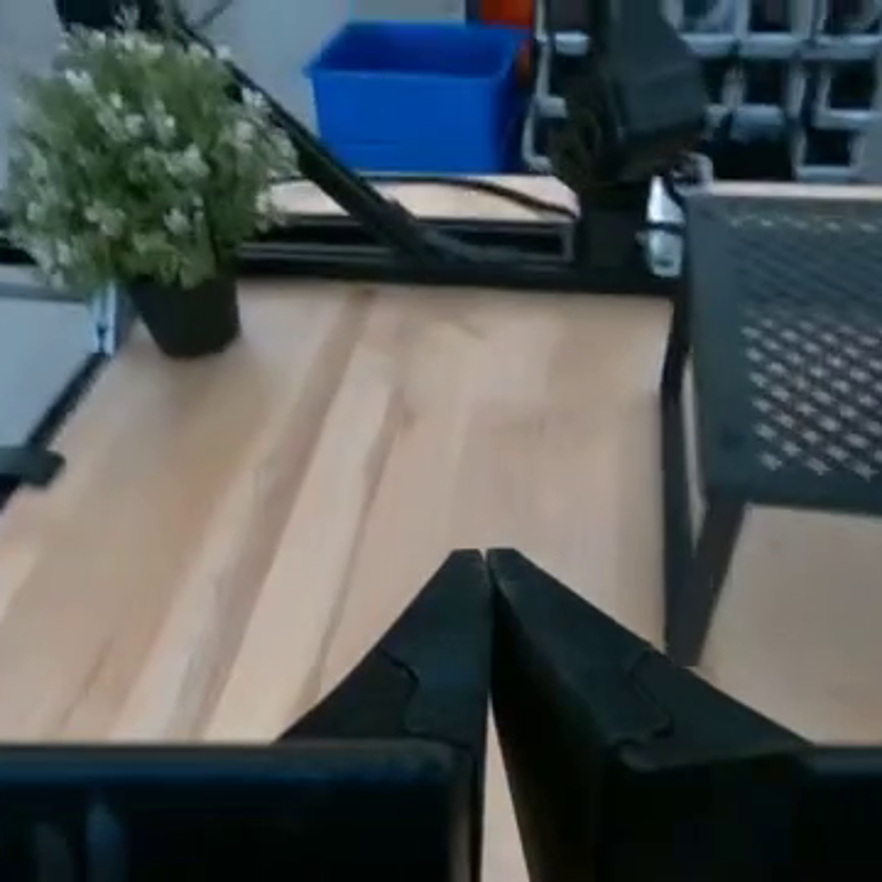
**How much distance separates the camera from the plant near 150,160?**
44.8 centimeters

**the plant near 150,160 how wide**
17.0 centimeters

